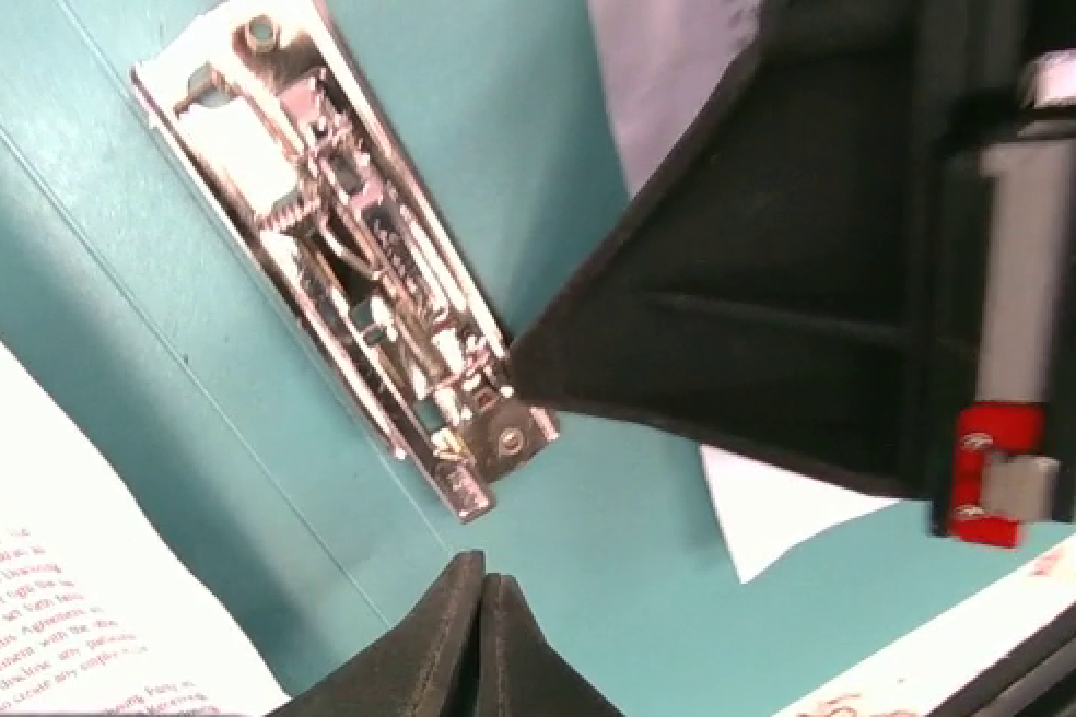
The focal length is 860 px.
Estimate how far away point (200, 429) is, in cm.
16.6
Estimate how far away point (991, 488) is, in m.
0.101
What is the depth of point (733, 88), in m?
0.113
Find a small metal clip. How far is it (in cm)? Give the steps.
Position in the image: (259, 99)
Edges: (204, 14), (509, 470)
Apparent size = sqrt((509 - 204)**2 + (470 - 14)**2) = 549 px
Actual size ~ 9.9 cm
Depth = focal length * actual size / apparent size = 860 * 9.9 / 549 = 15.5 cm
